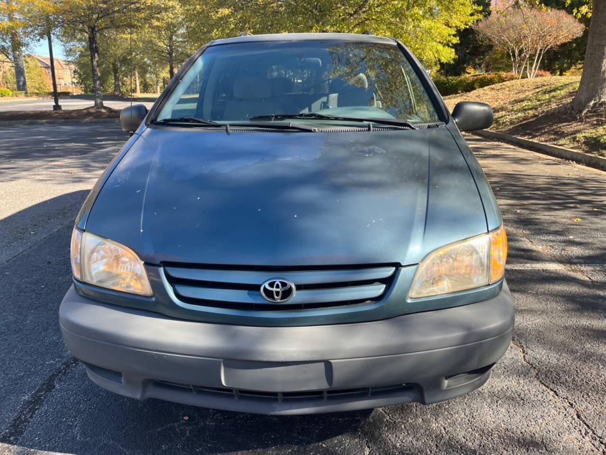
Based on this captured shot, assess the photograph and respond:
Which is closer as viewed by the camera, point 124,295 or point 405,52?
point 124,295

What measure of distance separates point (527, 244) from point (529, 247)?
0.27 feet

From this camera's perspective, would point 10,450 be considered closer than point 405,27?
Yes

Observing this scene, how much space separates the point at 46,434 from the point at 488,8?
35.3 meters

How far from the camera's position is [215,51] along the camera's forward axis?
3.66m

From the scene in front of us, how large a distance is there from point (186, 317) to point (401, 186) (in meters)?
1.08

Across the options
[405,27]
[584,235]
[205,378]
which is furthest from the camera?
[405,27]

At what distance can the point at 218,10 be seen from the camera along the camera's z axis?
57.0 ft

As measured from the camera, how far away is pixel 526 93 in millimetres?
17016

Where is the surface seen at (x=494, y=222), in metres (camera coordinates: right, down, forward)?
(0.82, -0.02, 2.11)

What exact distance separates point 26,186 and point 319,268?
22.0ft

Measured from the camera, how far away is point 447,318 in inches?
74.7

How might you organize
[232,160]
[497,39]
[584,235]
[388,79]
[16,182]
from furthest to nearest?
[497,39]
[16,182]
[584,235]
[388,79]
[232,160]

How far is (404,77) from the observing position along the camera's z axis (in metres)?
3.37

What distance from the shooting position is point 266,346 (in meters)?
1.78

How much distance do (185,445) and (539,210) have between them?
5221 millimetres

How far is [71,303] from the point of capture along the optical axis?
2.06 meters

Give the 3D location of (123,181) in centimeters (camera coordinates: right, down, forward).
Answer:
(-86, -22, 234)

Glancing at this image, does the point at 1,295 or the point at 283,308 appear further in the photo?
the point at 1,295

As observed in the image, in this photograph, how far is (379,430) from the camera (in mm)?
2256

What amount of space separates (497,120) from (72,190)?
12.0 meters

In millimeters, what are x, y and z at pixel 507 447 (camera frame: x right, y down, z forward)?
(885, 951, 2123)

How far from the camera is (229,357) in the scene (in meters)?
1.78
